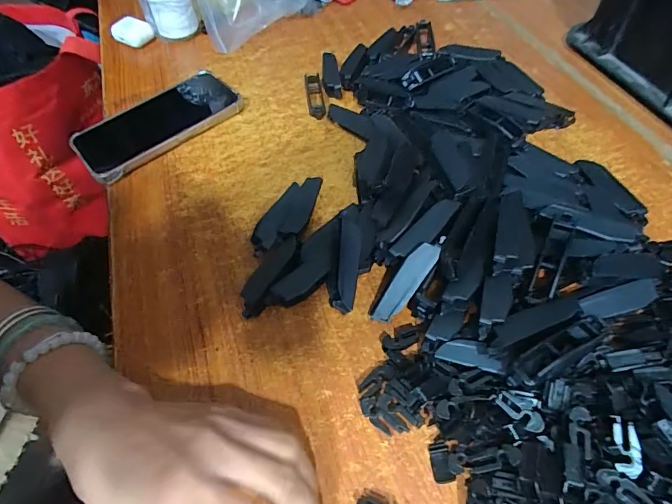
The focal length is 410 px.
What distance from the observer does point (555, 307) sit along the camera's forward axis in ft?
0.864

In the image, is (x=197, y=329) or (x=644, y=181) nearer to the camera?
(x=197, y=329)

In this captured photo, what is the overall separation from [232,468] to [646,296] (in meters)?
0.284

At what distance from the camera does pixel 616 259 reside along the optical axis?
0.285 m

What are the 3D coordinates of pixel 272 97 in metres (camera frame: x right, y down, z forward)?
(-0.070, -0.172, 0.455)

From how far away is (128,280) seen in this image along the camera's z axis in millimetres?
325

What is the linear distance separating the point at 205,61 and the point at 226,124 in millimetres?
126

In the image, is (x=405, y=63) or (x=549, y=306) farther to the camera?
(x=405, y=63)

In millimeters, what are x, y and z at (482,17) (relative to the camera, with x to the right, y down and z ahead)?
(190, -306, 531)

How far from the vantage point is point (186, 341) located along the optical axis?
297 mm

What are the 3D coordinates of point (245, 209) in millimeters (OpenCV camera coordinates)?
(-81, -38, 366)

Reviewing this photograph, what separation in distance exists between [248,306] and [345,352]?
77 mm

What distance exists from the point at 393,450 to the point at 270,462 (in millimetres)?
82

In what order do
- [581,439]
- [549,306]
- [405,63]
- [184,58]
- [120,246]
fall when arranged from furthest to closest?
[184,58]
[405,63]
[120,246]
[549,306]
[581,439]

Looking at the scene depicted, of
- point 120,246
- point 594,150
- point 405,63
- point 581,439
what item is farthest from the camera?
point 405,63

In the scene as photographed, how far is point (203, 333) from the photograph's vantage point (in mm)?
301

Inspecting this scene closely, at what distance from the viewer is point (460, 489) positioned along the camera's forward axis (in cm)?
23.7

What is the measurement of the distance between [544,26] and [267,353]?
0.518 meters

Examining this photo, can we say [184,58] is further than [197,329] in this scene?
Yes

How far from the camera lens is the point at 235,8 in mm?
535

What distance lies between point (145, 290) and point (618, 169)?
1.398 ft

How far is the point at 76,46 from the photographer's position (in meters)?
0.554

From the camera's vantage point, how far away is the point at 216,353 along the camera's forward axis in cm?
29.0
